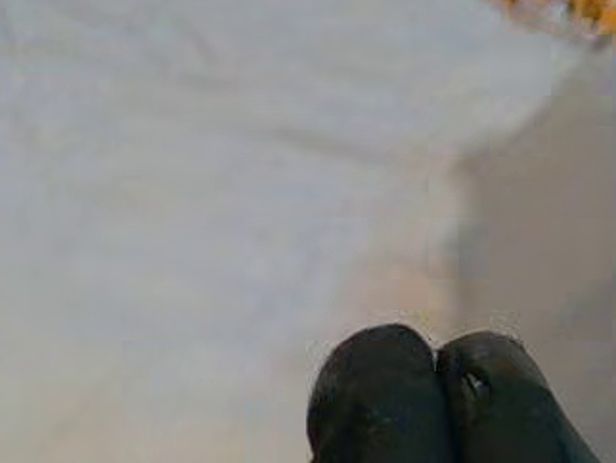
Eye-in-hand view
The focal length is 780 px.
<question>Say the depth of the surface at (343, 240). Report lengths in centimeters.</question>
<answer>The distance from the camera to the surface at (343, 240) is 45.5 cm.</answer>
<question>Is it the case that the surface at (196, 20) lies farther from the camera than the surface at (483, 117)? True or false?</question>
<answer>True.</answer>
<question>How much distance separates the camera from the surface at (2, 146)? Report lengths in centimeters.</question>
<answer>Measured from the camera, the surface at (2, 146) is 57.3 cm away.</answer>
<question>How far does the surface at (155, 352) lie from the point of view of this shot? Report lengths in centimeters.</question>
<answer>In camera coordinates, the surface at (155, 352) has a depth of 38.3 cm.</answer>
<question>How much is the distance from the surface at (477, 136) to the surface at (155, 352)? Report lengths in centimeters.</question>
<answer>The estimated distance from the surface at (155, 352) to the surface at (477, 136) is 28.5 cm.</answer>
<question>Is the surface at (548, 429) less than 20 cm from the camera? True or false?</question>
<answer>True.</answer>
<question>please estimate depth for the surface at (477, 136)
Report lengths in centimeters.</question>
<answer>The surface at (477, 136) sits 55.2 cm from the camera.</answer>
